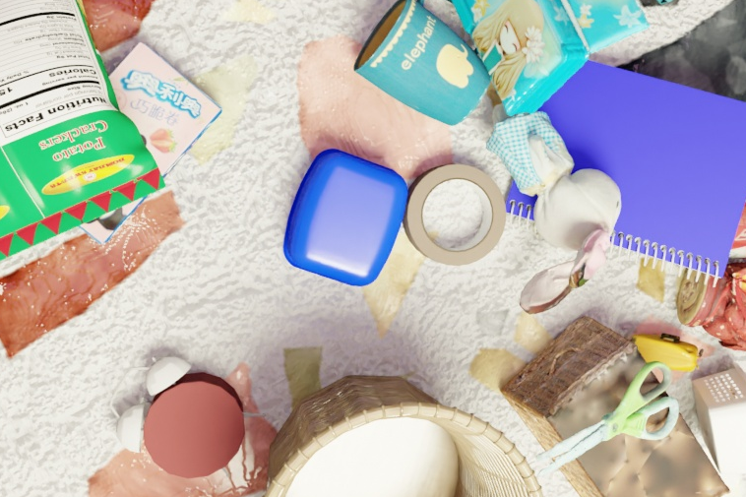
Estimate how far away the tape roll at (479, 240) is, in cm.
84.0
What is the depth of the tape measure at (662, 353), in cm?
88.2
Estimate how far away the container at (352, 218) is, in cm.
80.3
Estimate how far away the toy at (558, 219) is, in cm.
81.2
